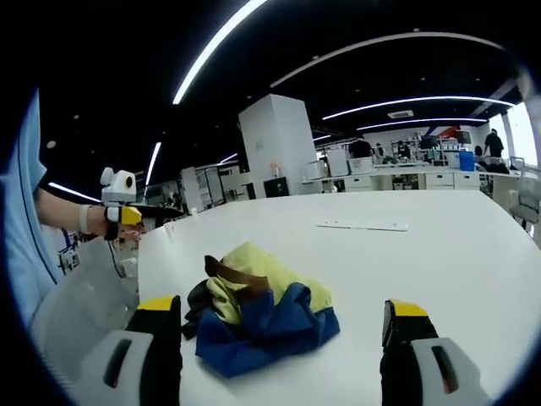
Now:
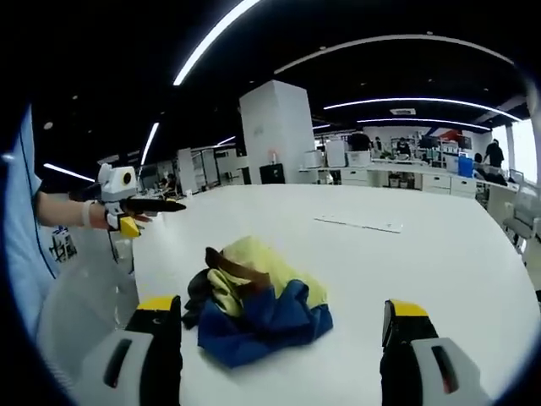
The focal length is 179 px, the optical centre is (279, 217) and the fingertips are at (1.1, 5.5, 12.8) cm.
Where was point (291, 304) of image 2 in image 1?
[290, 308]
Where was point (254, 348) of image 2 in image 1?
[253, 356]
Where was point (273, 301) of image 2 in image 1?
[271, 305]
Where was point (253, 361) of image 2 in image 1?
[252, 371]
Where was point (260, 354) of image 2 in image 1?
[260, 363]
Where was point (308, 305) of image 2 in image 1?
[312, 309]
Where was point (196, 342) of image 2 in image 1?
[194, 351]
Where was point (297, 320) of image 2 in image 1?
[297, 323]
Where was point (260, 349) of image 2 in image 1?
[259, 356]
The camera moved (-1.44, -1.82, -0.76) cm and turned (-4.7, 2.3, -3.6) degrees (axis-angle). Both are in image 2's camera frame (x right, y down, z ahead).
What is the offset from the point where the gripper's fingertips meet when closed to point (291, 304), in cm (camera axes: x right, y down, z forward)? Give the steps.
Match in image 1: (290, 308)
Lens distortion: small
Without the rotation = (290, 308) rotated by (4.7, -2.3, 3.6) degrees = (277, 290)
Parallax in x = 277 - 291 = -14 px
Pixels from centre = 277 - 279 = -2 px
Depth = (focal length * move right - pixels from centre * move ahead) / parallax = (179 * (-1.44) - (-2) * (-0.76)) / (-14) = (-257.76 - 1.52) / (-14) = -259.28 / (-14) = 18.5 cm
Right of the camera: about 1.3 cm
Down from the camera: about 9.9 cm
From the fingertips = (right, down, depth) - fingertips = (1.3, 9.9, 18.5) - (1.1, 5.5, 12.8) = (0.2, 4.4, 5.7) cm
Is that point where the fingertips would close? no
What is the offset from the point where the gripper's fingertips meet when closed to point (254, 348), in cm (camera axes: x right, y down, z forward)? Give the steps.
Match in image 1: (253, 356)
Lens distortion: too large to triangulate
Estimated depth: about 16.3 cm
Right of the camera: about -2.9 cm
Down from the camera: about 15.1 cm
From the fingertips = (right, down, depth) - fingertips = (-2.9, 15.1, 16.3) - (1.1, 5.5, 12.8) = (-4.0, 9.6, 3.5) cm
Is that point where the fingertips would close? no
